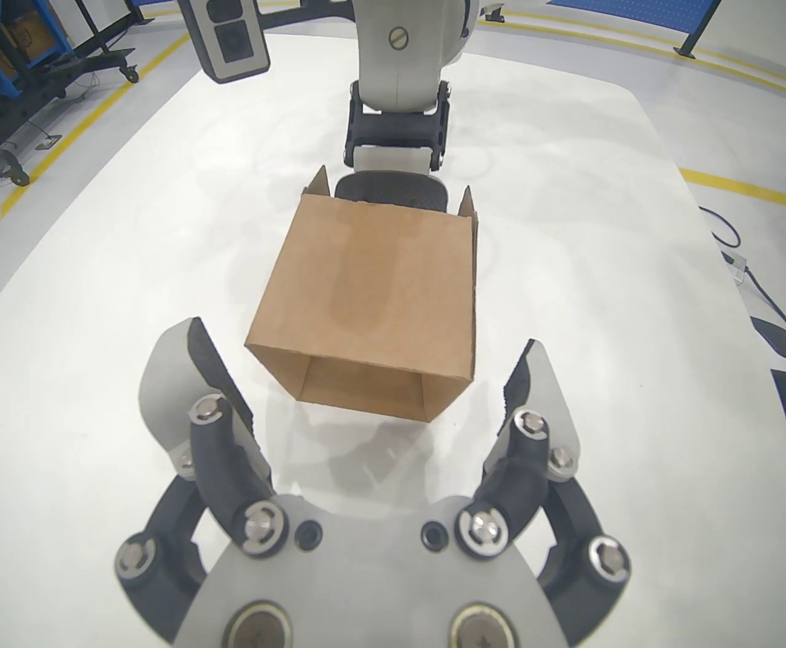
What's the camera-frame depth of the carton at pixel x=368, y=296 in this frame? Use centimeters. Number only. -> 11.5
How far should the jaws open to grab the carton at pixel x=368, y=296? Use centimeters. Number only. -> 8.2
